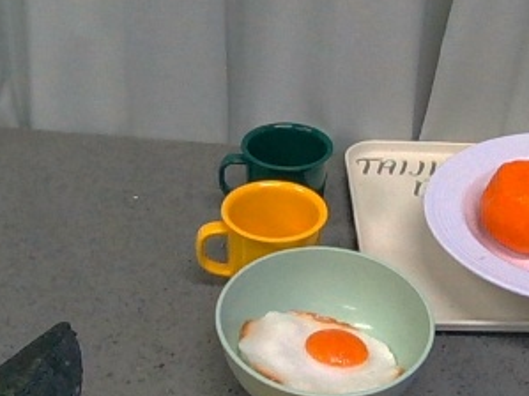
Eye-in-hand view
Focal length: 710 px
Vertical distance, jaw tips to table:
0.270 m
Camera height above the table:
0.341 m
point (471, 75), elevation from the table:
0.098 m
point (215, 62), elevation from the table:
0.092 m
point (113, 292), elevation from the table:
0.000 m
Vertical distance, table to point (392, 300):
0.041 m
